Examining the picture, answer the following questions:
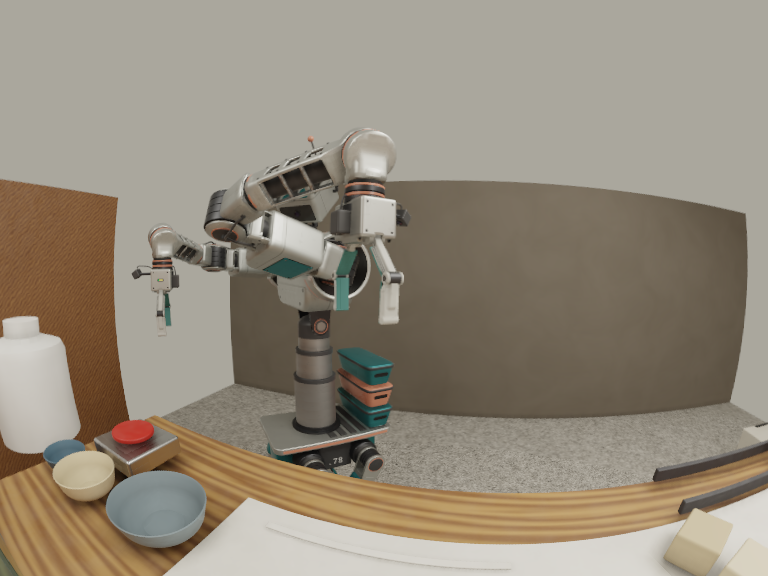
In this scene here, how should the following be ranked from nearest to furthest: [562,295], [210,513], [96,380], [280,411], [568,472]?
[210,513] → [96,380] → [568,472] → [562,295] → [280,411]

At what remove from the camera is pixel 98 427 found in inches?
50.24

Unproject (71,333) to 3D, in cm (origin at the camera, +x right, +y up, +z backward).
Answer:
(-168.8, -24.6, -117.6)

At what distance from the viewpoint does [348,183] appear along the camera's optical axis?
487 mm

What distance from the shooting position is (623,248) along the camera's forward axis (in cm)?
212.2

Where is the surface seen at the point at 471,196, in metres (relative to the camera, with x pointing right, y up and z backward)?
(0.678, 0.709, -2.402)

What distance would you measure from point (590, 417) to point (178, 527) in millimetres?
2893

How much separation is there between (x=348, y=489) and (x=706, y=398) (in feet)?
11.53

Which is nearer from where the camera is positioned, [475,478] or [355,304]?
[475,478]

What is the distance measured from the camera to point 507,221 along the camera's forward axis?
2.35 meters

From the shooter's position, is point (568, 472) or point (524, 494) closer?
point (524, 494)

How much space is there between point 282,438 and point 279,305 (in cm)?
189.0

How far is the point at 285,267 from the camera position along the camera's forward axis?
77.3cm

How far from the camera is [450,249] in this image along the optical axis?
2.46 metres

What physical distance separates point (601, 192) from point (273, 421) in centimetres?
272.7

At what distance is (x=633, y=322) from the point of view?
6.964 feet

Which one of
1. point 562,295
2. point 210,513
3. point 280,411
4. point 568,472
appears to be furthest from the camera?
point 280,411

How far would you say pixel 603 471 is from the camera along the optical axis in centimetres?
146.5

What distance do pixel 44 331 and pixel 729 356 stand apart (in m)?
5.16

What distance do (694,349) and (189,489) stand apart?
3498mm

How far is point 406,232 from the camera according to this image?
2.54 metres

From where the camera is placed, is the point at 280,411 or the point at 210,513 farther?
the point at 280,411

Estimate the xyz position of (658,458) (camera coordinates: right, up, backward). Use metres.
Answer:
(1.840, -1.143, -1.422)
